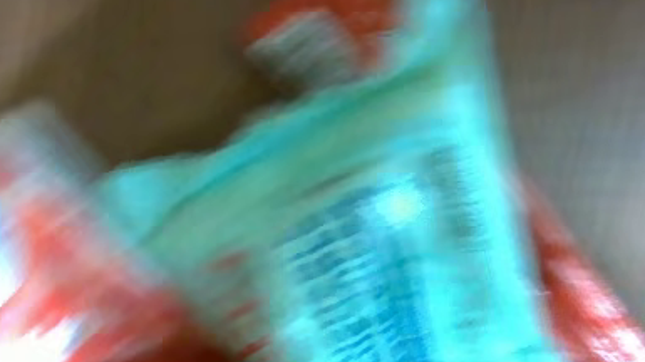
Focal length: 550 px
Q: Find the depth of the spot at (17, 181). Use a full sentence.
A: In camera coordinates, the spot at (17, 181) has a depth of 0.131 meters.
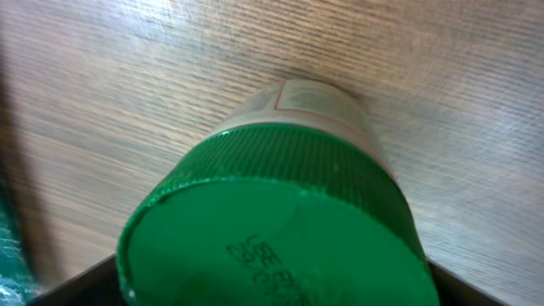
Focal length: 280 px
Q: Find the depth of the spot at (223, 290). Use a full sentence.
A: In camera coordinates, the spot at (223, 290) has a depth of 0.064 meters.
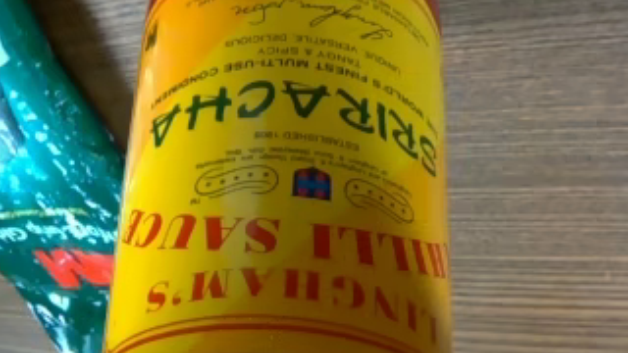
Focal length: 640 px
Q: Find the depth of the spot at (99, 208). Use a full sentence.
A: In camera coordinates, the spot at (99, 208) has a depth of 0.259 meters.
